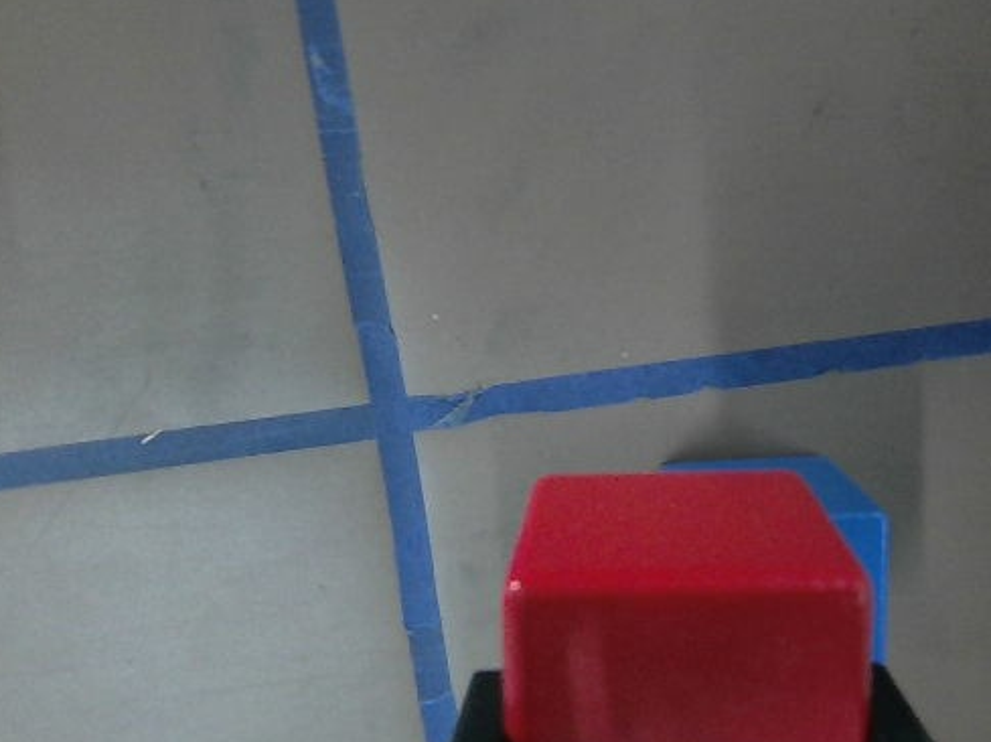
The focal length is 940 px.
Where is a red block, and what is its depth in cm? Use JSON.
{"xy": [690, 611], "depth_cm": 12.6}
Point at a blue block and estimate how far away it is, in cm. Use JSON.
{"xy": [866, 528], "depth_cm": 21.8}
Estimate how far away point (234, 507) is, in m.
0.259
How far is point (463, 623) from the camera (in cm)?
26.9
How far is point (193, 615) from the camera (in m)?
0.265
